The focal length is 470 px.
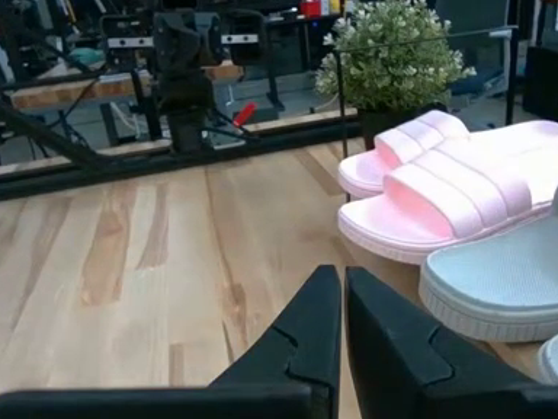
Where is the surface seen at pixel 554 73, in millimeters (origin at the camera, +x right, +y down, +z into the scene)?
(2224, -1096, 3650)

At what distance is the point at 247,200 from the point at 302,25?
5.083 metres

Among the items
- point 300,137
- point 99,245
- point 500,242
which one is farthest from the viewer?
point 300,137

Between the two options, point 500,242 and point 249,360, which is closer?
point 249,360

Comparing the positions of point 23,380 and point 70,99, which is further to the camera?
point 70,99

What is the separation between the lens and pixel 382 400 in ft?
0.236

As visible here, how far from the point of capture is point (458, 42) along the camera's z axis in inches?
129.21

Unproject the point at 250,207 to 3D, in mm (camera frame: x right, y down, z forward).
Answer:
(-34, -3, 601)

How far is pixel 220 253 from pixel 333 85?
0.900 feet

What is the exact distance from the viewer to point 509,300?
25.4cm

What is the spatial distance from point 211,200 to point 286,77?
202.69 inches

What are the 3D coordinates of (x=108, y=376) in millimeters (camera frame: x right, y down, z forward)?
(-125, 123, 357)

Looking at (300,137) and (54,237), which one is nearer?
(54,237)

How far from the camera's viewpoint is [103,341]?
15.58 inches

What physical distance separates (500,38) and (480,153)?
3.270 m

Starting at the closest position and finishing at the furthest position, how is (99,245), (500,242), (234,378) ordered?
(234,378) < (500,242) < (99,245)

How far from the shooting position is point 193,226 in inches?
22.58

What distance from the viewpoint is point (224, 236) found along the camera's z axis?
1.769 feet

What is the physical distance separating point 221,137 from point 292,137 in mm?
120

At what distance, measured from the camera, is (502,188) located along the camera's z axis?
336 millimetres

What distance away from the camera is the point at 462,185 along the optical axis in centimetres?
34.4

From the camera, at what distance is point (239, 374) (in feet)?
0.206

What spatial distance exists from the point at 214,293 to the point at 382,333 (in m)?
0.378
